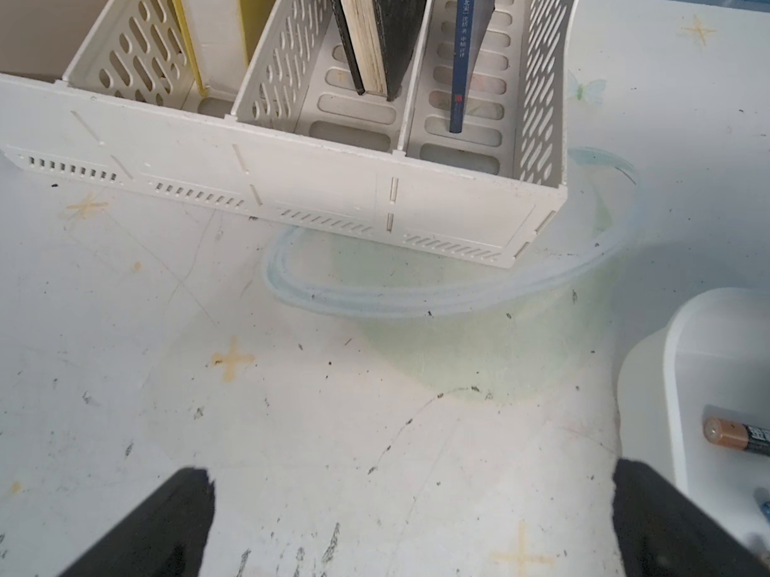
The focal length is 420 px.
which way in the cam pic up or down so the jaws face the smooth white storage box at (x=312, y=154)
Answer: Up
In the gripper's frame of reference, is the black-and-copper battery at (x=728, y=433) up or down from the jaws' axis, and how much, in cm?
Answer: 11.7 centimetres down
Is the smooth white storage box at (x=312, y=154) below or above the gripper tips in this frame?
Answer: Above
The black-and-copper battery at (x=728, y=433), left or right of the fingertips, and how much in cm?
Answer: 18.0 centimetres to the right
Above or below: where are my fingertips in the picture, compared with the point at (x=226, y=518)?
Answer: Above
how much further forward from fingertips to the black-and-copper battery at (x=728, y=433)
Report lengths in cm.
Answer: ~10.3 centimetres
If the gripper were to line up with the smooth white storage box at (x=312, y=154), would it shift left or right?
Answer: Left
